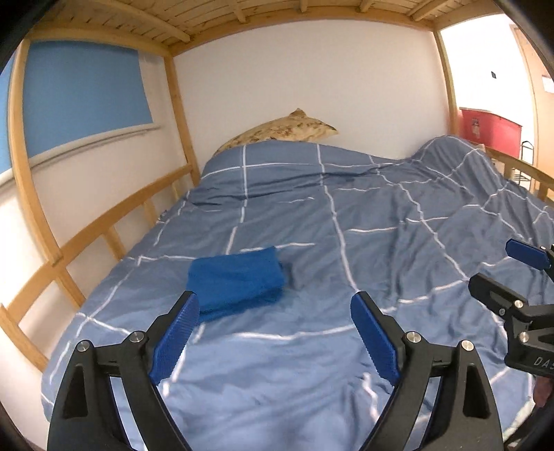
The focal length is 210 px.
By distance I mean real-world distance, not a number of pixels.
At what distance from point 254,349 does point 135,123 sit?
1.189 meters

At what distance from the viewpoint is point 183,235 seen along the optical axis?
2.307 ft

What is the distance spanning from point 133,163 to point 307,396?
114.5 cm

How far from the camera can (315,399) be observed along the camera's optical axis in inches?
8.44

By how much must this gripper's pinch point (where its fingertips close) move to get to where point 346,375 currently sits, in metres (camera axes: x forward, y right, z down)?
(0.115, 0.104, 0.165)

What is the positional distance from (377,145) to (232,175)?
916 millimetres

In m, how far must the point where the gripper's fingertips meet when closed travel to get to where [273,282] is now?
0.271

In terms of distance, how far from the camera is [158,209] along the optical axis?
0.981 metres

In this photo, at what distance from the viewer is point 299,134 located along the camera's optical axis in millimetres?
894

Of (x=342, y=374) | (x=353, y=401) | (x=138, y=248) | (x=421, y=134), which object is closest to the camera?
(x=353, y=401)

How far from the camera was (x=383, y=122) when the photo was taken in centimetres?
106.6

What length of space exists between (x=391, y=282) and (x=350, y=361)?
0.204 meters

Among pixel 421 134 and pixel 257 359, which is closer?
pixel 257 359

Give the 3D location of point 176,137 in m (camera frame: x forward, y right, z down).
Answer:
(1.220, -0.660, -0.659)

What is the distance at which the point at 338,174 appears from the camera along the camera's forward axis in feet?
2.984

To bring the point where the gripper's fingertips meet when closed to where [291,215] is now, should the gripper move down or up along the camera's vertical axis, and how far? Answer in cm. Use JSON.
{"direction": "up", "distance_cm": 10.0}

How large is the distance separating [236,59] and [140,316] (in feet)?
4.604

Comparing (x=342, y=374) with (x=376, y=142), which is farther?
(x=376, y=142)

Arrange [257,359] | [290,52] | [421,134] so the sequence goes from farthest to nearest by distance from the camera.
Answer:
[421,134] > [290,52] > [257,359]

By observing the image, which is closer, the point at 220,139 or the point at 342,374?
the point at 342,374

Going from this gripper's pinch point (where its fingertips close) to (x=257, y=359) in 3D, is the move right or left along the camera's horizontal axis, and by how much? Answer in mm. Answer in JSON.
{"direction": "left", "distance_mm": 28}

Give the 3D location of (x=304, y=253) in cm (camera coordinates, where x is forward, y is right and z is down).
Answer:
(53.5, 7.5, 4.4)

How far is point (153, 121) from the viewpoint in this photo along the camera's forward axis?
3.275ft

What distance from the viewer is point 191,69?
100.6 centimetres

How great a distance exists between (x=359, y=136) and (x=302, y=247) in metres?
0.971

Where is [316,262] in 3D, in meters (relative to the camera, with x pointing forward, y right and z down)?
(0.502, 0.101, 0.063)

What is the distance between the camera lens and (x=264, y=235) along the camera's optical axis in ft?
2.060
